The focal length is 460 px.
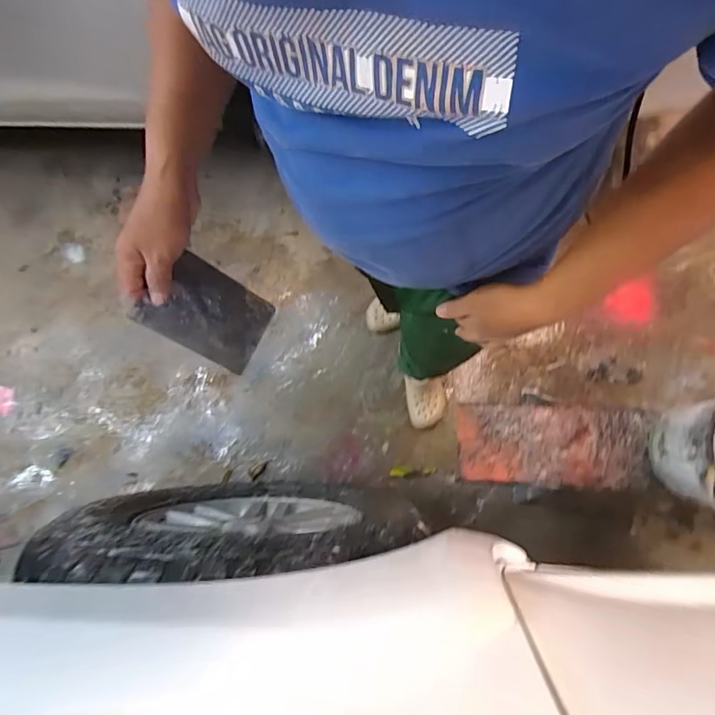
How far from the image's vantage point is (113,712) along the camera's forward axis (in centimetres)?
40.9

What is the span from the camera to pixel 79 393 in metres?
1.541

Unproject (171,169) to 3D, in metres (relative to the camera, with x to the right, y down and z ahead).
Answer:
(-0.178, -0.185, 0.459)

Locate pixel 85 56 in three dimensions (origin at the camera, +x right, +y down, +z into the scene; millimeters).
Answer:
(-776, -874, 1370)

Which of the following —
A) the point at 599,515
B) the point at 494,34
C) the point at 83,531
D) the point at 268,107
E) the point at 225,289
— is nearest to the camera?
the point at 494,34

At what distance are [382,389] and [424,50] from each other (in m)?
1.239

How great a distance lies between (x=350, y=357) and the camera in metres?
1.447

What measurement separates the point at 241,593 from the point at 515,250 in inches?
18.34

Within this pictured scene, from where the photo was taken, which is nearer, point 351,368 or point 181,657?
point 181,657

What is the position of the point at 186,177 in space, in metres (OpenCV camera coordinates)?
(-0.170, -0.185, 0.476)

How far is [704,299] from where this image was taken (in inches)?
54.56

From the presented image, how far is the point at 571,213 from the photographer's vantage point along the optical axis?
0.398m

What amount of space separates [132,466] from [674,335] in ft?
5.771

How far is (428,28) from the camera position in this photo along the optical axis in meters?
0.205

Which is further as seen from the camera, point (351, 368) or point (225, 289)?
point (351, 368)

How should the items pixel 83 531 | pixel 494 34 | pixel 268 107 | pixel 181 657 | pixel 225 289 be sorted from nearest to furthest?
1. pixel 494 34
2. pixel 268 107
3. pixel 181 657
4. pixel 225 289
5. pixel 83 531

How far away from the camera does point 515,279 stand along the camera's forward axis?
53.6 cm

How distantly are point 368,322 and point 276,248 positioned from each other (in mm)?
395

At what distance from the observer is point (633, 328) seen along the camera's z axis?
4.566 ft

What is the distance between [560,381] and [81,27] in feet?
5.744

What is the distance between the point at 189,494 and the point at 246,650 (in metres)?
0.794

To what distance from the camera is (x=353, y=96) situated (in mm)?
259

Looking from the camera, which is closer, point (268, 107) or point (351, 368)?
point (268, 107)
